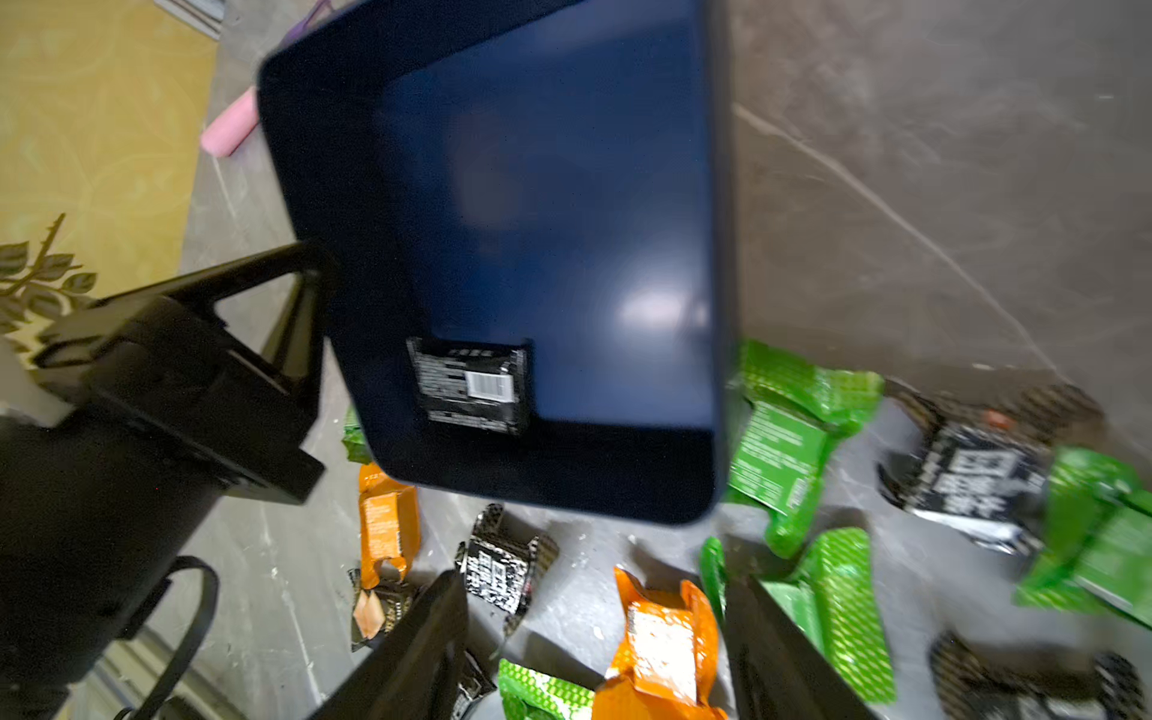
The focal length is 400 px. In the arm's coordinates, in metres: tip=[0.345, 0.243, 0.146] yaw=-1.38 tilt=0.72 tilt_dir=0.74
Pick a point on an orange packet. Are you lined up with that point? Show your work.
Orange packet: pixel (390, 511)
Where the gripper would land if it went straight down: (663, 521)
Error right in the picture ≈ -0.205 m
Error up in the picture ≈ -0.024 m (measured parallel to the ground, though from here the point appears above the landing spot)
Picture right, in the arm's axes = (cos(yaw), sin(yaw)) = (cos(-1.38), sin(-1.38)) = (0.190, -0.982)
Picture up, in the arm's axes = (-sin(yaw), cos(yaw)) = (0.982, 0.190)
Move = error right * picture right + error up * picture up = -0.205 * (0.190, -0.982) + (-0.024) * (0.982, 0.190) = (-0.063, 0.197) m
Target = tip + move = (0.345, 0.243) + (-0.063, 0.197) = (0.282, 0.440) m
Distance to move = sqrt((-0.063)^2 + 0.197^2) = 0.207 m
Lined up (within 0.02 m)? 0.207 >= 0.02, so no
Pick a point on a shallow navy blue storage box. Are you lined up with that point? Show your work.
Shallow navy blue storage box: pixel (498, 146)
Where the gripper would land if it went straight down: (663, 521)
Error right in the picture ≈ -0.077 m
Error up in the picture ≈ 0.164 m
Picture right, in the arm's axes = (cos(yaw), sin(yaw)) = (cos(-1.38), sin(-1.38)) = (0.190, -0.982)
Picture up, in the arm's axes = (-sin(yaw), cos(yaw)) = (0.982, 0.190)
Move = error right * picture right + error up * picture up = -0.077 * (0.190, -0.982) + 0.164 * (0.982, 0.190) = (0.146, 0.107) m
Target = tip + move = (0.345, 0.243) + (0.146, 0.107) = (0.491, 0.350) m
Distance to move = sqrt(0.146^2 + 0.107^2) = 0.181 m
Lined up (within 0.02 m)? 0.181 >= 0.02, so no
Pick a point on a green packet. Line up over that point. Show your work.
Green packet: pixel (825, 598)
Where the gripper would land if it went straight down: (663, 521)
Error right in the picture ≈ 0.060 m
Error up in the picture ≈ -0.037 m
Picture right, in the arm's axes = (cos(yaw), sin(yaw)) = (cos(-1.38), sin(-1.38)) = (0.190, -0.982)
Picture up, in the arm's axes = (-sin(yaw), cos(yaw)) = (0.982, 0.190)
Move = error right * picture right + error up * picture up = 0.060 * (0.190, -0.982) + (-0.037) * (0.982, 0.190) = (-0.025, -0.066) m
Target = tip + move = (0.345, 0.243) + (-0.025, -0.066) = (0.320, 0.177) m
Distance to move = sqrt((-0.025)^2 + (-0.066)^2) = 0.071 m
Lined up already (within 0.02 m)? 0.071 >= 0.02, so no
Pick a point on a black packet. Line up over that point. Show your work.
Black packet: pixel (470, 376)
Where the gripper would land if it went straight down: (663, 521)
Error right in the picture ≈ -0.121 m
Error up in the picture ≈ 0.061 m
Picture right, in the arm's axes = (cos(yaw), sin(yaw)) = (cos(-1.38), sin(-1.38)) = (0.190, -0.982)
Picture up, in the arm's axes = (-sin(yaw), cos(yaw)) = (0.982, 0.190)
Move = error right * picture right + error up * picture up = -0.121 * (0.190, -0.982) + 0.061 * (0.982, 0.190) = (0.037, 0.130) m
Target = tip + move = (0.345, 0.243) + (0.037, 0.130) = (0.382, 0.373) m
Distance to move = sqrt(0.037^2 + 0.130^2) = 0.135 m
Lined up already (within 0.02 m)? 0.135 >= 0.02, so no
